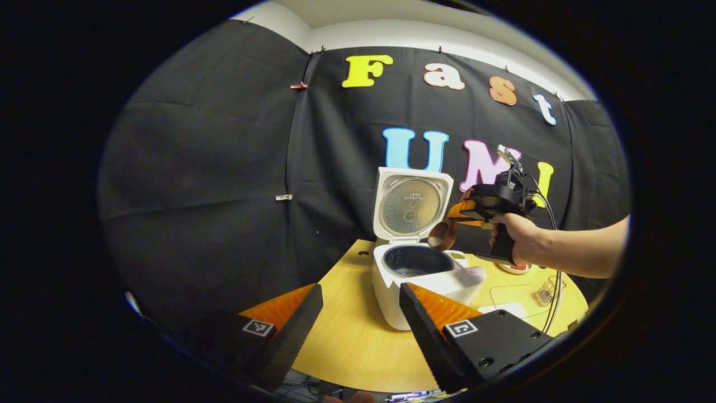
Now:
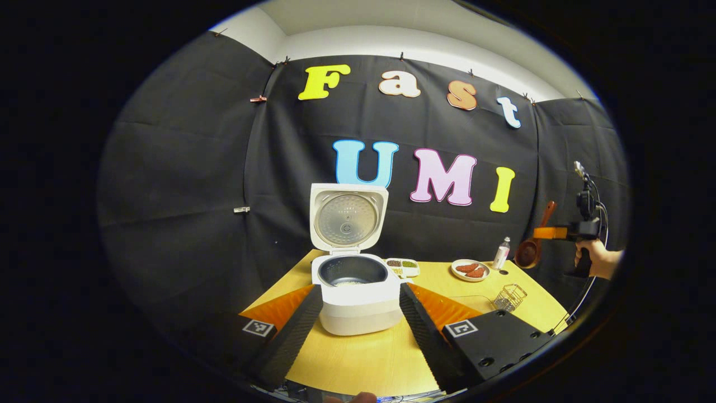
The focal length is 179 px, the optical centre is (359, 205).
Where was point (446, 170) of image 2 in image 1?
[494, 162]
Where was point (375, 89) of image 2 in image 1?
[421, 80]
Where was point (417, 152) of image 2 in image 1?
[466, 143]
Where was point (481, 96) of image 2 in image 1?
[519, 92]
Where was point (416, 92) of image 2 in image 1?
[461, 84]
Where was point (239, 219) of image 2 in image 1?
[280, 207]
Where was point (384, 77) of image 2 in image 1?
[427, 69]
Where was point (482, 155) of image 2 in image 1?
[525, 150]
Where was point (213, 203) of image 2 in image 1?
[254, 190]
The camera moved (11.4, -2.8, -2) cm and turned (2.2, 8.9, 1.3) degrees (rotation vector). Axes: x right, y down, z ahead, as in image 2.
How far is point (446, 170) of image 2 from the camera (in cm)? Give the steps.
Same point in image 1: (494, 162)
Lens distortion: too large to triangulate
Depth ≈ 83.0 cm
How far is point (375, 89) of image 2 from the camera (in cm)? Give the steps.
Same point in image 1: (421, 80)
Lens distortion: too large to triangulate
Depth ≈ 78.2 cm
